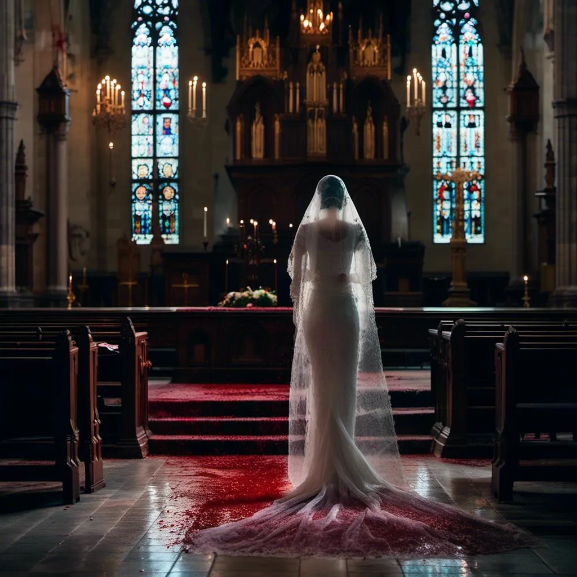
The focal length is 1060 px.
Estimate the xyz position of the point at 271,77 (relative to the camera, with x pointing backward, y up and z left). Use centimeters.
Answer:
(-2150, 427, 35)

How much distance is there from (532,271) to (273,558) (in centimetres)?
1837

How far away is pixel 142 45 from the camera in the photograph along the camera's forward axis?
25516 mm

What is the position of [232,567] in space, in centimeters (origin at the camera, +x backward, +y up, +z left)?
(-527, -138, 28)

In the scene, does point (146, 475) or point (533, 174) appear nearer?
point (146, 475)

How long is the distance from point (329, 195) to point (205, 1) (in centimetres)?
1902

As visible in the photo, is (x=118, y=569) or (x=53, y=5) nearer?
(x=118, y=569)

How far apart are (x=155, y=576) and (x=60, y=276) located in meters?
17.3

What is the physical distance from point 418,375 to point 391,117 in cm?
943

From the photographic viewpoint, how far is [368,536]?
5.72 meters

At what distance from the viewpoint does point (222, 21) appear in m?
24.7

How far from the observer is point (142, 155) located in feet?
83.4

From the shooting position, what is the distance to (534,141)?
23016 millimetres

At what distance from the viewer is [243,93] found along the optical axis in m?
21.5

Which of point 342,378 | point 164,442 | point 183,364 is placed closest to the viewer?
point 342,378

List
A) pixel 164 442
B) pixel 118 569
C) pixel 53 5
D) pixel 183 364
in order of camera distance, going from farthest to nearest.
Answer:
pixel 53 5, pixel 183 364, pixel 164 442, pixel 118 569

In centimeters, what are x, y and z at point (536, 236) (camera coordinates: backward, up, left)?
(-2333, 114, -545)

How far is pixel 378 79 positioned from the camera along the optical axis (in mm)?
21438

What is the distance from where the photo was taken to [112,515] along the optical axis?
21.9ft

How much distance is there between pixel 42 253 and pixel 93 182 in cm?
359

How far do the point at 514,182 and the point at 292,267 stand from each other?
1688cm

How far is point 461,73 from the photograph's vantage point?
25203 mm

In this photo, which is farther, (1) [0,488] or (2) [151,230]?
(2) [151,230]
